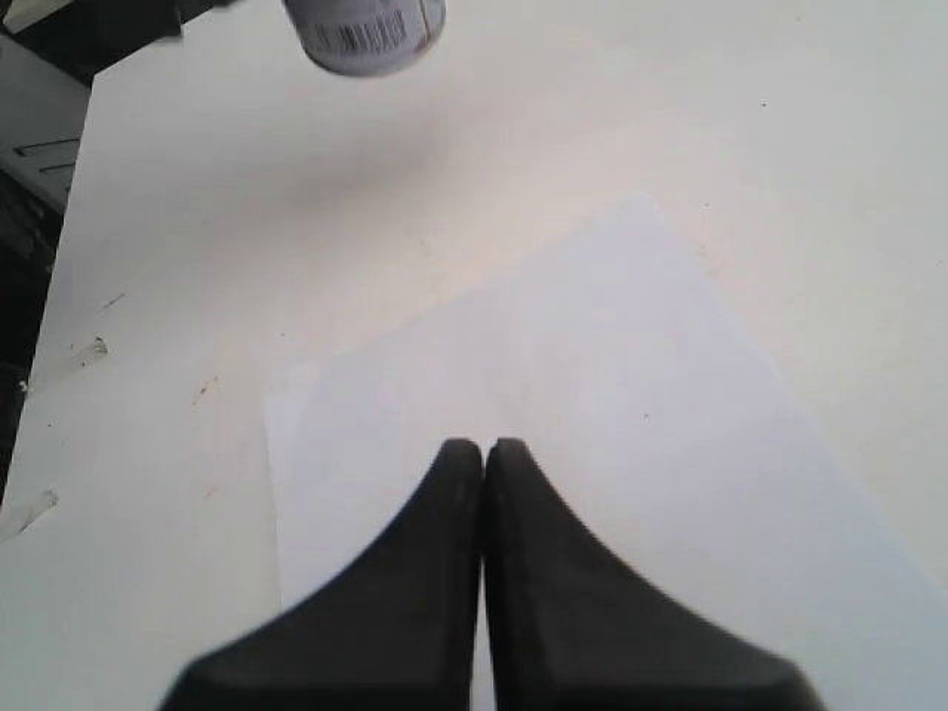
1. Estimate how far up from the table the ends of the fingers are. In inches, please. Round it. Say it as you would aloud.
six inches
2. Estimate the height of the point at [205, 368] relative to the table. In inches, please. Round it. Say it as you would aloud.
zero inches
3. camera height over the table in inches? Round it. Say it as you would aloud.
ten inches
